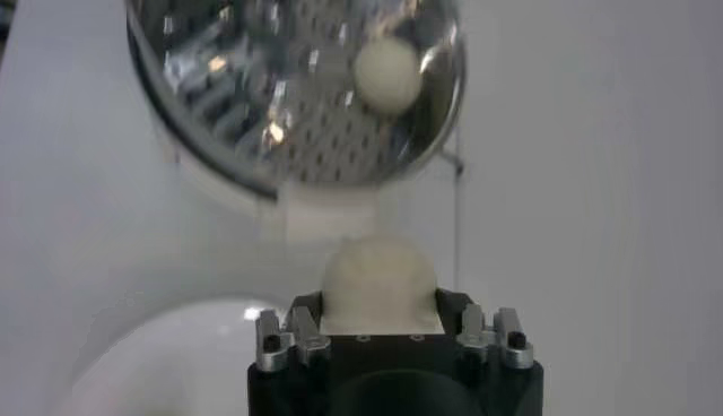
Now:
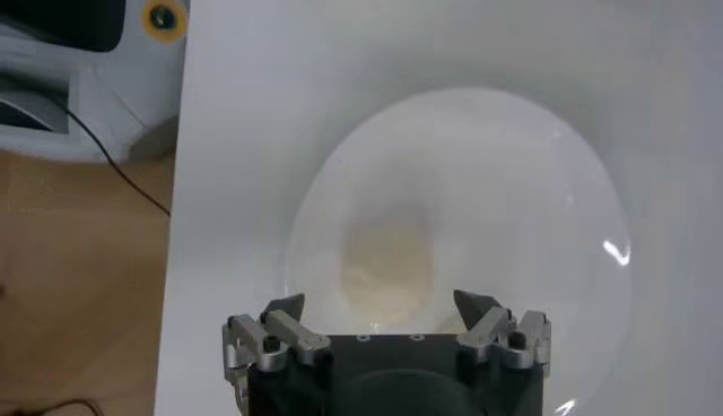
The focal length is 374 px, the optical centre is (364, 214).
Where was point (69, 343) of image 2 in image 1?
out of view
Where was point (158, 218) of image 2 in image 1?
out of view
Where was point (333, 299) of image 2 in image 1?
out of view
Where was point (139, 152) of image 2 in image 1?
out of view
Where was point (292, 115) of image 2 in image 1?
[53, 333]
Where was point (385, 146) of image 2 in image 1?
[139, 352]
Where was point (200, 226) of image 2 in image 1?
out of view
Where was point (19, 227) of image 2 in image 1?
out of view
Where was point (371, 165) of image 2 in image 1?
[126, 369]
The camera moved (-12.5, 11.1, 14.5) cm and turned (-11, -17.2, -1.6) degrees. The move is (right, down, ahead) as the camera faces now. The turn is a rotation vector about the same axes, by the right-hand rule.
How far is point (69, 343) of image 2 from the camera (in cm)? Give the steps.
Same point in image 1: out of view, so can't triangulate
Estimated depth ≈ 100.4 cm
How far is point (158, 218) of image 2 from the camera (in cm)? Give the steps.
Same point in image 1: out of view, so can't triangulate
Estimated depth ≈ 102.0 cm
